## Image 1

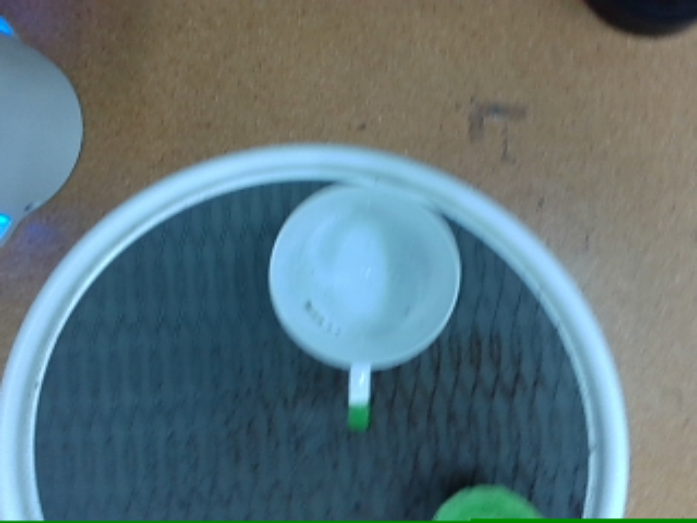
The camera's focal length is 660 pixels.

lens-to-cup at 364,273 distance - 32 cm
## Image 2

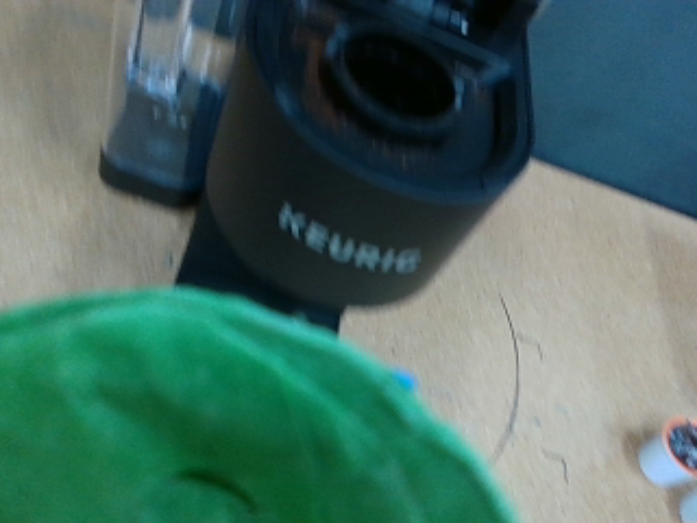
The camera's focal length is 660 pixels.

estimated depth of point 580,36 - 65 cm
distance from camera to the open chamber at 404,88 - 28 cm
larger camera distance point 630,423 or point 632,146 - Point 632,146
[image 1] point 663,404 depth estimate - 50 cm
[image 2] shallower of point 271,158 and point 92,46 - Point 271,158
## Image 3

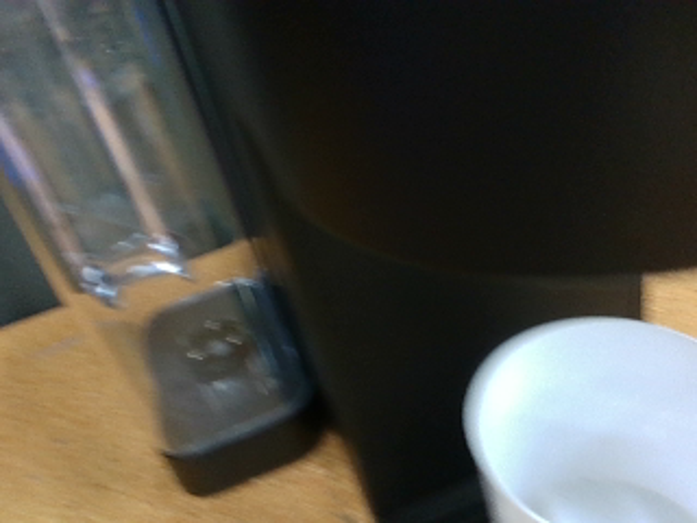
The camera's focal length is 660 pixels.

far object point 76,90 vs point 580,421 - Point 580,421
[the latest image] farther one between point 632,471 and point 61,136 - Point 632,471
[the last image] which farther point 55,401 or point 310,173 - Point 55,401
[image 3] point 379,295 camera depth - 20 cm
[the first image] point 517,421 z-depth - 33 cm
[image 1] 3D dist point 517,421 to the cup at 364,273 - 11 cm
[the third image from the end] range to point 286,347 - 33 cm
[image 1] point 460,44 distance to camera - 52 cm
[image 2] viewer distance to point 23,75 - 53 cm
